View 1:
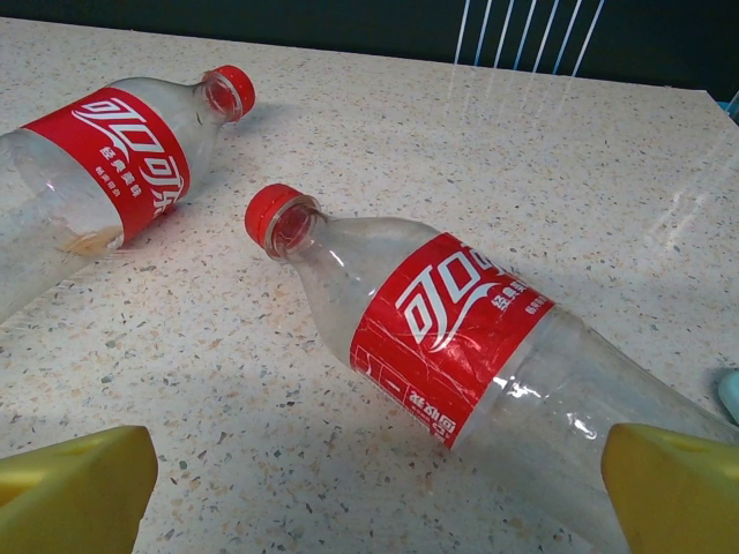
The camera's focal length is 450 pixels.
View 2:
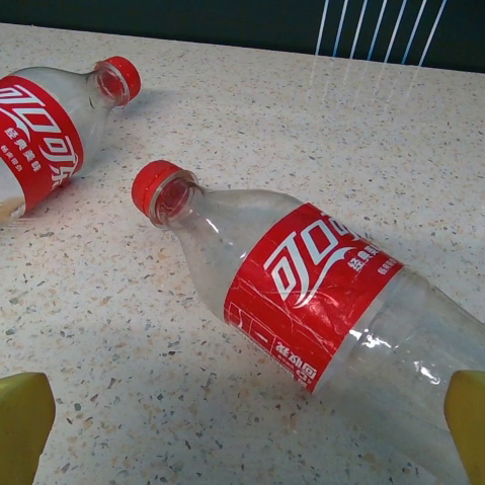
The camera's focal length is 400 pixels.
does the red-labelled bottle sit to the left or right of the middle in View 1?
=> right
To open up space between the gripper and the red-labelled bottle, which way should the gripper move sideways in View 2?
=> left
